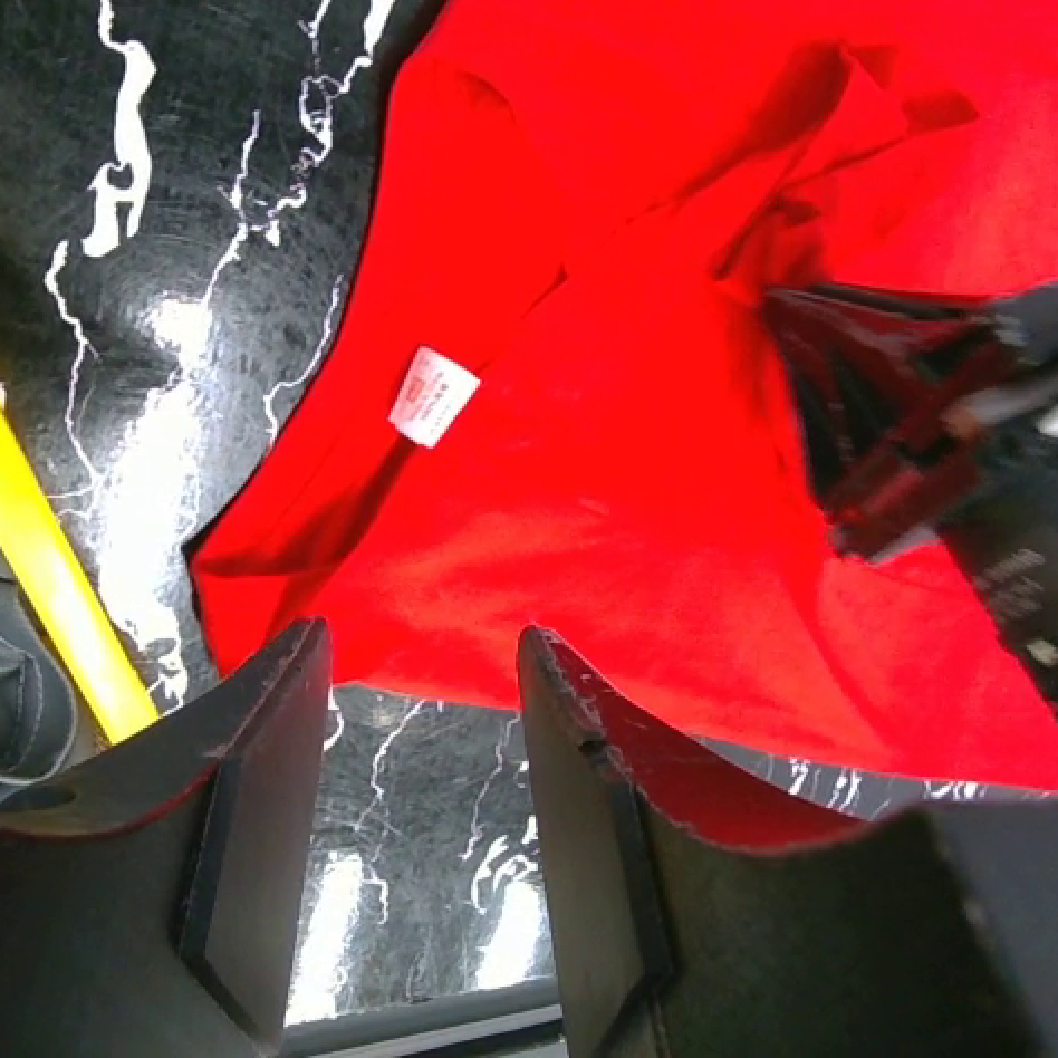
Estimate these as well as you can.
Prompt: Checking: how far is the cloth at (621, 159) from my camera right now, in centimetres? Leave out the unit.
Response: 28.1

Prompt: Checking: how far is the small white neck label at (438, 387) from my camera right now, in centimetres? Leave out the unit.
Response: 26.4

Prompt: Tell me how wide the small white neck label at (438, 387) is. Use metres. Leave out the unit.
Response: 0.019

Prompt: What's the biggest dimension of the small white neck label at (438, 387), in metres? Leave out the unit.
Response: 0.027

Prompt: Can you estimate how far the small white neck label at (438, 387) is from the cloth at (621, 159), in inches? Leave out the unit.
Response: 3.9

